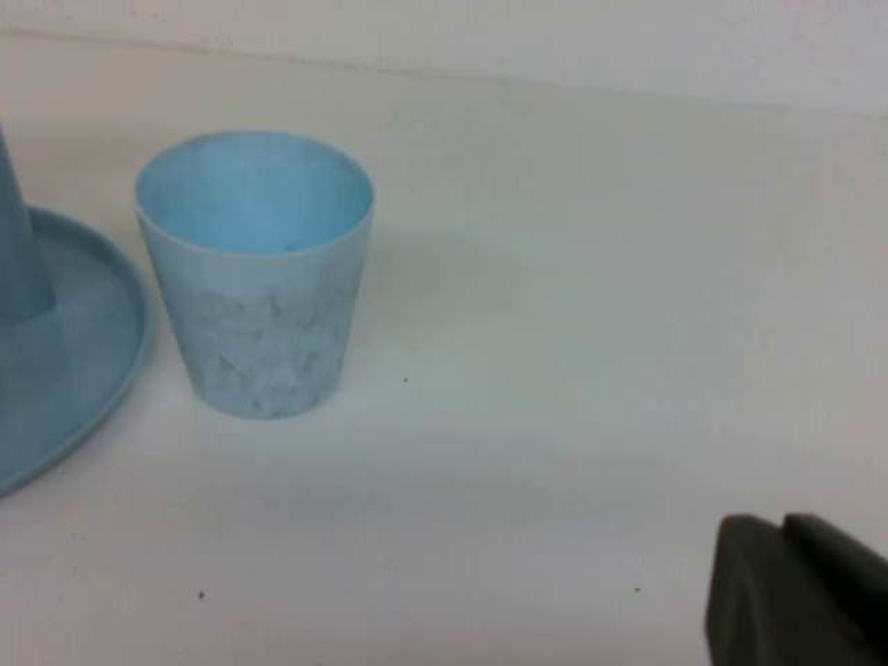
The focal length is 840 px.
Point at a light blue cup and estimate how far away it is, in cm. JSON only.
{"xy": [254, 218], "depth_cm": 31.7}
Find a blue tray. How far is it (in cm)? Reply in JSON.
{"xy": [72, 360], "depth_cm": 32.9}
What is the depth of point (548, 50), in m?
0.57
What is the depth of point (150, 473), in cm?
29.6
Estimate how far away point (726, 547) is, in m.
0.11
